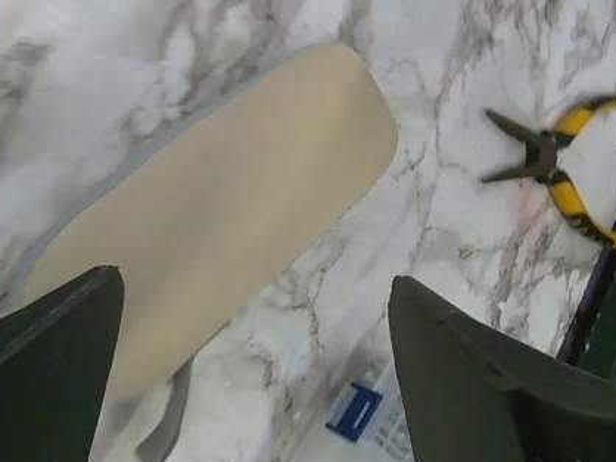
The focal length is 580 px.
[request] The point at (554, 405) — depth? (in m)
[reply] 0.069 m.
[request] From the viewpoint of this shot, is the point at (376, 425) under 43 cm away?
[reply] yes
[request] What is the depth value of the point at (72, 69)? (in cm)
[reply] Approximately 23.5 cm.
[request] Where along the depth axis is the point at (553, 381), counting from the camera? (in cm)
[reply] 8.2 cm.
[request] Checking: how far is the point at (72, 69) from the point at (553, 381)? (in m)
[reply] Just about 0.221 m.
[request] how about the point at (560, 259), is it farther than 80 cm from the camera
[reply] no
